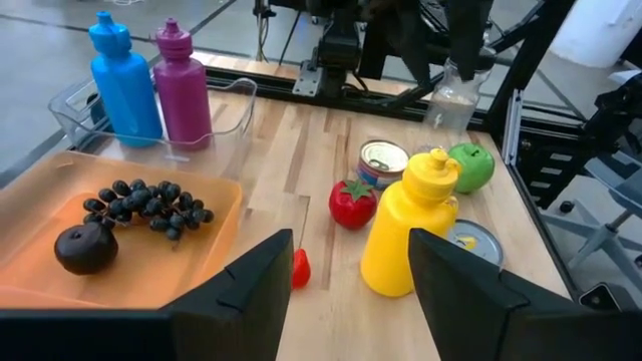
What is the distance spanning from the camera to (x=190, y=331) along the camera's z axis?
39 millimetres

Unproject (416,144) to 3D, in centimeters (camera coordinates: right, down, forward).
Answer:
(18.6, -7.7, 65.0)

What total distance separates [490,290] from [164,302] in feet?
1.230

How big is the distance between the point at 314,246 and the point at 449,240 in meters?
0.182

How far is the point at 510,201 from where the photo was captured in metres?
0.553

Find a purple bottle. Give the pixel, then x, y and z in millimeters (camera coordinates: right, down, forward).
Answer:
(182,84), at (-208, -145, 474)

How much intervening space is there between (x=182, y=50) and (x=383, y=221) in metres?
0.368

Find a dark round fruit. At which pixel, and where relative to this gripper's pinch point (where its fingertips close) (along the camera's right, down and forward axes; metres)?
(82, 248), offset (-0.264, 0.049, 0.230)

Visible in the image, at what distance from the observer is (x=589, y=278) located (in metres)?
1.525

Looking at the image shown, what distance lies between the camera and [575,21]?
3749 mm

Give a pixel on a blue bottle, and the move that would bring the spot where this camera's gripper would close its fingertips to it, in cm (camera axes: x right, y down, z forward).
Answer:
[122, 79], offset (-29.5, -16.6, 34.7)

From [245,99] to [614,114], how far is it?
30.50 inches

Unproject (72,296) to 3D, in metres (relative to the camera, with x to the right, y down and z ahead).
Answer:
(-0.272, 0.122, 0.348)

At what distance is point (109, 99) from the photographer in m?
0.470

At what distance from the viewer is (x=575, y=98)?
3.192 metres

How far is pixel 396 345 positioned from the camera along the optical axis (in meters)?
0.352

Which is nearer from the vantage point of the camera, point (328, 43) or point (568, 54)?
point (328, 43)

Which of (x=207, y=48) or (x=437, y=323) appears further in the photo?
(x=207, y=48)

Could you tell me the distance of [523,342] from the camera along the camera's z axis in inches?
2.18

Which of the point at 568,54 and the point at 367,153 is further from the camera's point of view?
the point at 568,54
